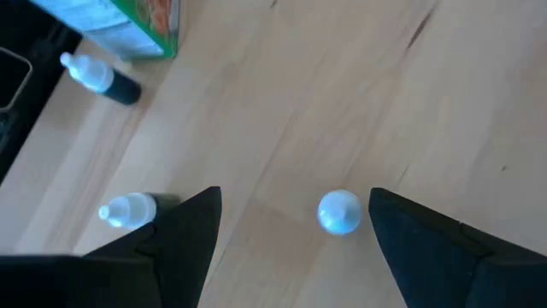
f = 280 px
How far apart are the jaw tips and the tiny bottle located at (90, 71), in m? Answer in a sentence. The tiny bottle located at (90, 71) is located 0.141 m from the end effector's fingertips.
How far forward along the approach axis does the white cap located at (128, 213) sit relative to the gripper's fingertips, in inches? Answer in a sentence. The remaining forward travel before the fingers are even with the white cap located at (128, 213) is 0.7 in.
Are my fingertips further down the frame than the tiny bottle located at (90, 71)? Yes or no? Yes.
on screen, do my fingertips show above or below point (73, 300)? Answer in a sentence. In the 2D image, the fingertips are above point (73, 300).
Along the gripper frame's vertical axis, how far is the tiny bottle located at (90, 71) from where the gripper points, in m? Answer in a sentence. For the arm to point straight at the tiny bottle located at (90, 71), its up/down shift in the tool frame is 0.044 m up.
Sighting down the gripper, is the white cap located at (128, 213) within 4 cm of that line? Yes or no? No
